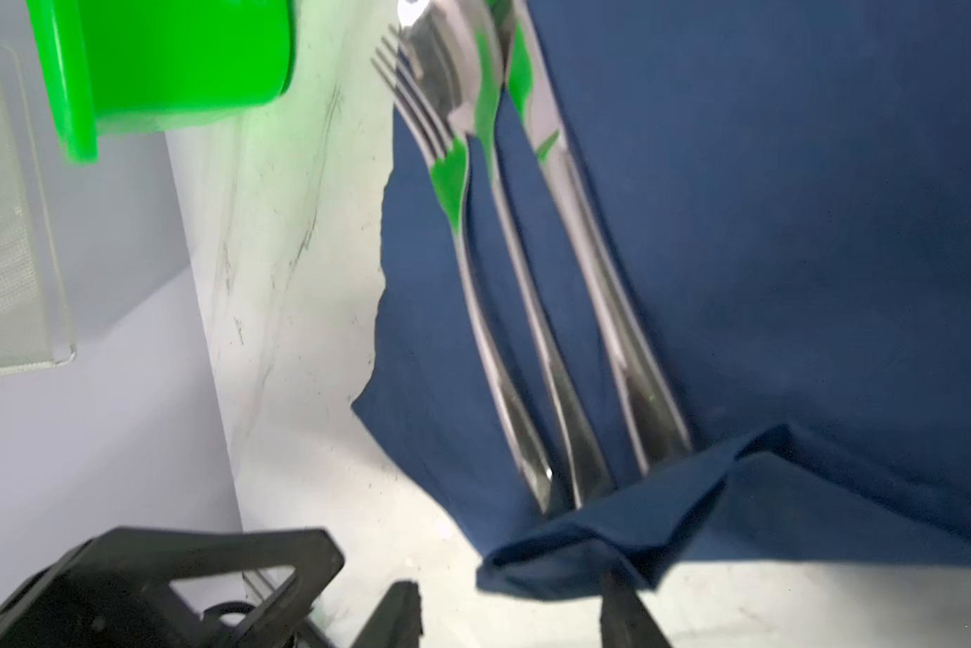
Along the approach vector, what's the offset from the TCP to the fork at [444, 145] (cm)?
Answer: 11.2 cm forward.
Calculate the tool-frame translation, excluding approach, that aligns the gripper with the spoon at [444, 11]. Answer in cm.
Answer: Move the gripper 1.5 cm left and 10.3 cm up.
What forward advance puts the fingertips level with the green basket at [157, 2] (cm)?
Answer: Close to 17.0 cm.
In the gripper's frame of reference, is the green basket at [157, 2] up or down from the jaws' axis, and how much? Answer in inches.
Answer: Shift 4.4 in up.
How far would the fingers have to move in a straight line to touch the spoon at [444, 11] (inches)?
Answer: 5.5 in in a straight line.
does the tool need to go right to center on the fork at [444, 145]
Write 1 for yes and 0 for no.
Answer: 0
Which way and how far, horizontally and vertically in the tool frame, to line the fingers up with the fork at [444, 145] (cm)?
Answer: To line the gripper up with the fork at [444, 145] in its own frame, it should move 1.8 cm left and 6.7 cm up.
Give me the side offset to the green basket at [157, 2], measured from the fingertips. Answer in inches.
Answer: Best guess: 5.5 in left.
